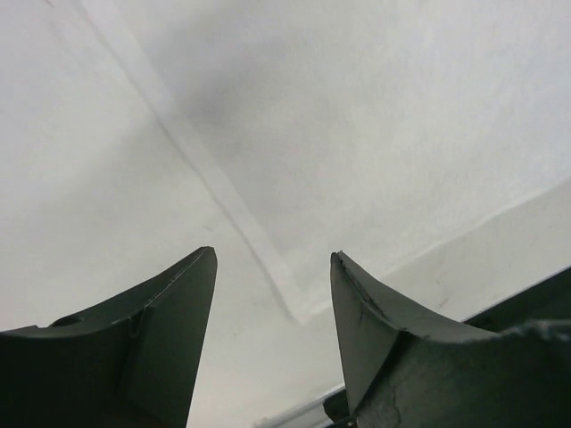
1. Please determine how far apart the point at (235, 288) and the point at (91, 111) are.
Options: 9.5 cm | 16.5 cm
16.5 cm
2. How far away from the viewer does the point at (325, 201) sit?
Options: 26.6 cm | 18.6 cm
26.6 cm
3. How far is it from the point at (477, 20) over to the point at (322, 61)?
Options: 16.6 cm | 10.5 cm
10.5 cm
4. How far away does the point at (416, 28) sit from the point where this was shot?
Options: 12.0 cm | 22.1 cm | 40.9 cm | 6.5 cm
22.1 cm
